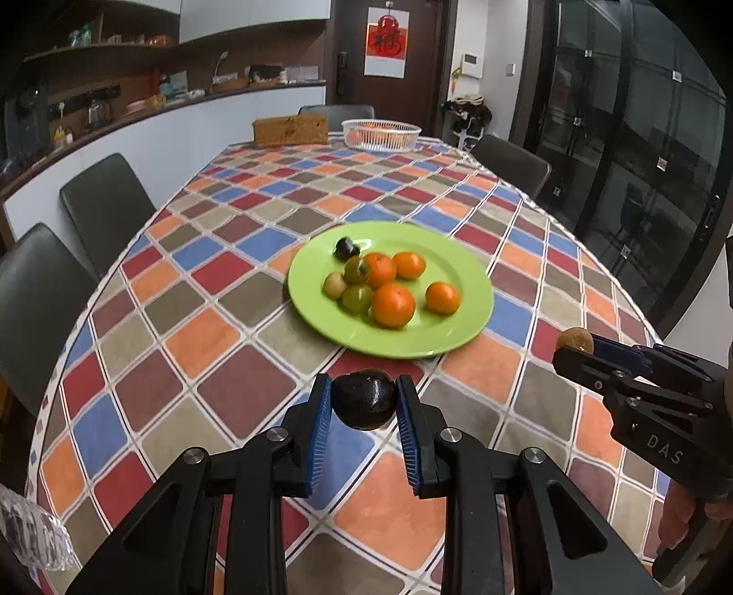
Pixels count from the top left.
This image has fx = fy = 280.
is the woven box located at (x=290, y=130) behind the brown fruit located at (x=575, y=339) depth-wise Yes.
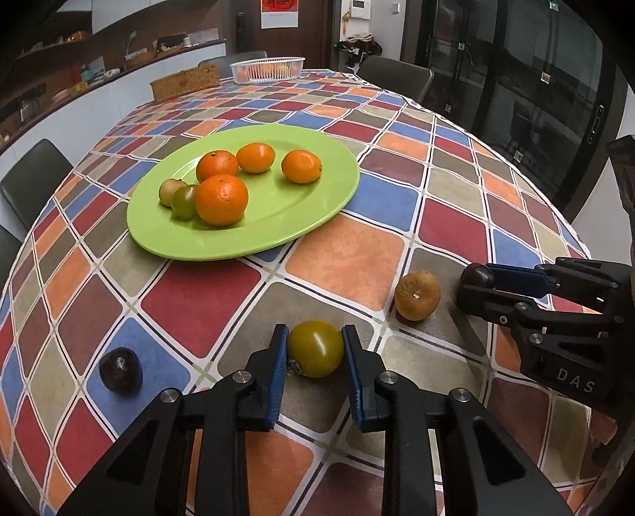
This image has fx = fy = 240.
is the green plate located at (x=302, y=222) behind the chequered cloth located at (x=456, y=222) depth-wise No.
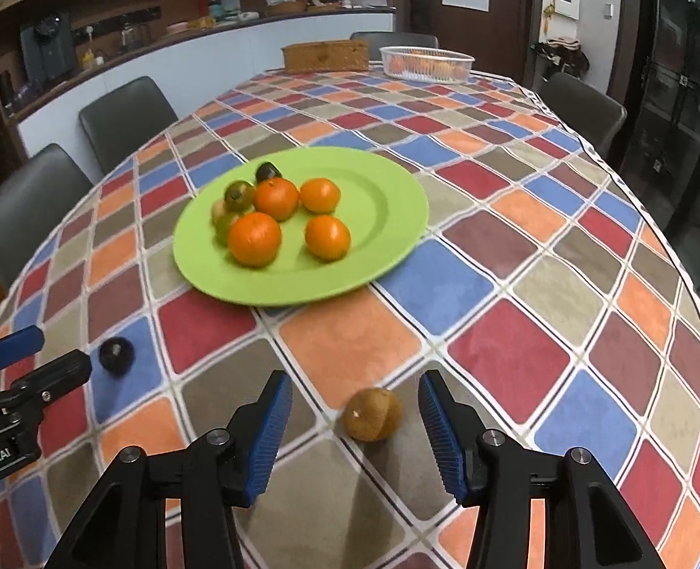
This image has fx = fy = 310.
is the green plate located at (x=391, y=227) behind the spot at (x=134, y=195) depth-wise No.
